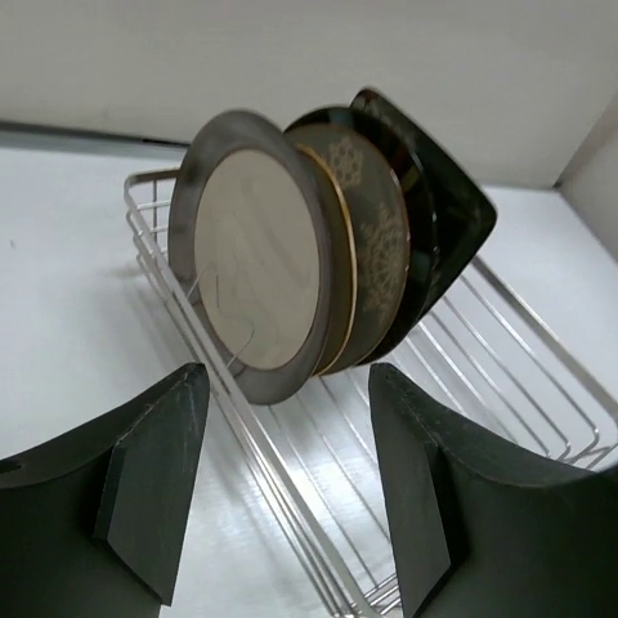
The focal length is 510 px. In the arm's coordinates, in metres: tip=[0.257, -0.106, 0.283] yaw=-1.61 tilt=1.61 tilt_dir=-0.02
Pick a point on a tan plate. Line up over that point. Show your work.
Tan plate: at (370, 186)
Where the gripper would land: (186, 591)
Error right in the picture ≈ 0.076 m
Error up in the picture ≈ 0.227 m
Picture right, in the arm's axes = (cos(yaw), sin(yaw)) = (cos(-1.61), sin(-1.61)) = (-0.039, -0.999)
Picture up, in the arm's axes = (-sin(yaw), cos(yaw)) = (0.999, -0.039)
Move = error right · picture right + error up · picture up = 0.076 · (-0.039, -0.999) + 0.227 · (0.999, -0.039) = (0.224, -0.085) m
New position = tip + move = (0.257, -0.106) + (0.224, -0.085) = (0.481, -0.191) m
Distance to move = √(0.224² + (-0.085)²) = 0.240 m
Lined up already (within 0.02 m)? 0.240 ≥ 0.02, so no
